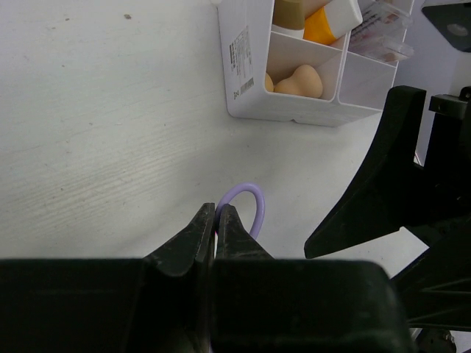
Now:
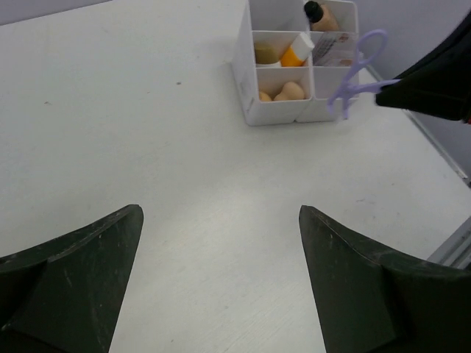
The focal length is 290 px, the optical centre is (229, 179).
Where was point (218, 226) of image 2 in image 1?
hidden
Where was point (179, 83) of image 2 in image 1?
[128, 17]
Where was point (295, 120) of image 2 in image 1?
[293, 119]
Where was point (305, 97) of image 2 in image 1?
[322, 95]
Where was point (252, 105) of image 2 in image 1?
[246, 89]
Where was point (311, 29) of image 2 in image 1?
out of view
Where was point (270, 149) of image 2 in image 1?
[254, 158]
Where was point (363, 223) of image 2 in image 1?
hidden
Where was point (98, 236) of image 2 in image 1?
on the gripper
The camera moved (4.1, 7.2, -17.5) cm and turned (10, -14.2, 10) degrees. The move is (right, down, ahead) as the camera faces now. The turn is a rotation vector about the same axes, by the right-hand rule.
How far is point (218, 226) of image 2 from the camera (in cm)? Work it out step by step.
Same point in image 1: hidden, so can't triangulate
Estimated depth ≈ 42.5 cm
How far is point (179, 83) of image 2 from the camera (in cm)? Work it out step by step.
Same point in image 1: (128, 17)
Lens distortion: small
Corrected for the turn = (128, 17) rotated by (-10, 14.2, -10) degrees = (189, 96)
Shift in y = 96 − 83 = 13 px
Pixels from centre = 96 − 179 = -83 px
Depth = (focal length × move down − pixels from centre × move ahead) ÷ shift = (290 × 7.2 − (-83) × (-17.5)) ÷ 13 = (2088 − 1452.5) ÷ 13 = 635.5 ÷ 13 = 48.9 cm
